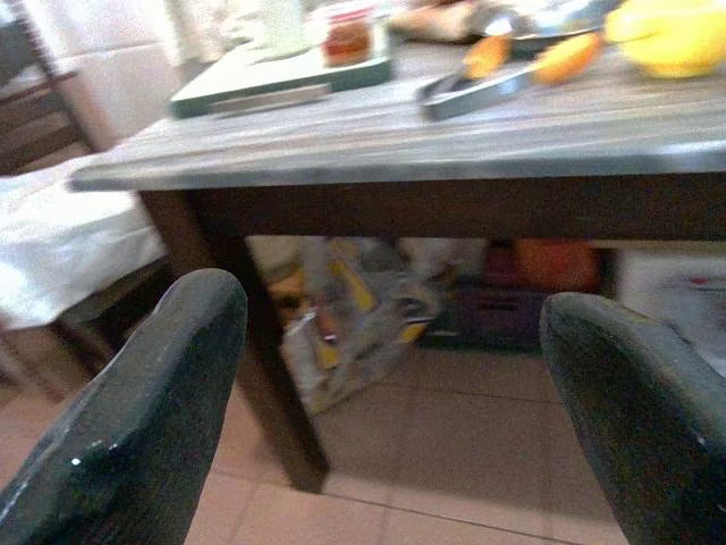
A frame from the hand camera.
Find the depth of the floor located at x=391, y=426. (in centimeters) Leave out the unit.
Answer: 93.7
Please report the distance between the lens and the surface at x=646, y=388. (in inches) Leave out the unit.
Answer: 2.7
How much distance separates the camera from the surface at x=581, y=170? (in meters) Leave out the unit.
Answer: 0.316
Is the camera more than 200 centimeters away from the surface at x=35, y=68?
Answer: no
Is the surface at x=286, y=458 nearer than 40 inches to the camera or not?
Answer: yes
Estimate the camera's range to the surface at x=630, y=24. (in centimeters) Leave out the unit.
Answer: 36.3
